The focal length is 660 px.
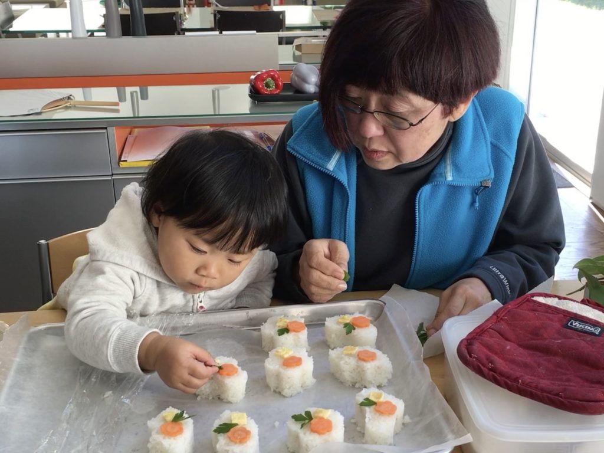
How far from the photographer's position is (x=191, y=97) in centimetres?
257

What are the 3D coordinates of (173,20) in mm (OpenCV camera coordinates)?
(-824, -1324, 4262)

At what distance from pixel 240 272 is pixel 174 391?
264 mm

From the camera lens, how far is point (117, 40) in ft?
10.1

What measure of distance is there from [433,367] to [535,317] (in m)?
0.19

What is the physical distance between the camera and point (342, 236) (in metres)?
1.43

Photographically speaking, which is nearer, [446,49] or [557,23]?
[446,49]

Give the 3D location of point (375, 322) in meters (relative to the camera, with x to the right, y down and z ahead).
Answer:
(0.14, 0.18, 1.25)

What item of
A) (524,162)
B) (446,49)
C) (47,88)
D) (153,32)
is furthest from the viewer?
(153,32)

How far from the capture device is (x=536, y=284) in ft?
4.47

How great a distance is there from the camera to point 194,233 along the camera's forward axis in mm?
1143

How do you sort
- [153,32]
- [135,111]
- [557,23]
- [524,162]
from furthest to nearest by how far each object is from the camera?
[557,23] > [153,32] > [135,111] > [524,162]

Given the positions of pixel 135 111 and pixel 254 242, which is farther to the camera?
pixel 135 111

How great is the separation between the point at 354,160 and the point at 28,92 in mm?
1868

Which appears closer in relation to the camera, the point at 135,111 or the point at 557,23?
the point at 135,111

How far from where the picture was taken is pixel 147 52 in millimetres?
3113

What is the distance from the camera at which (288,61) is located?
136 inches

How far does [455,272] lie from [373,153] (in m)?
0.37

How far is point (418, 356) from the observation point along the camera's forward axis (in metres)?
1.09

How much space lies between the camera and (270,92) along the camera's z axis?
2.54 m

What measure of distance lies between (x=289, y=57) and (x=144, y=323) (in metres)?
2.62

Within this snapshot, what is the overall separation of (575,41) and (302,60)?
2.62m

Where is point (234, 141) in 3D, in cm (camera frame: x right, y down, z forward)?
(-12, -15, 119)
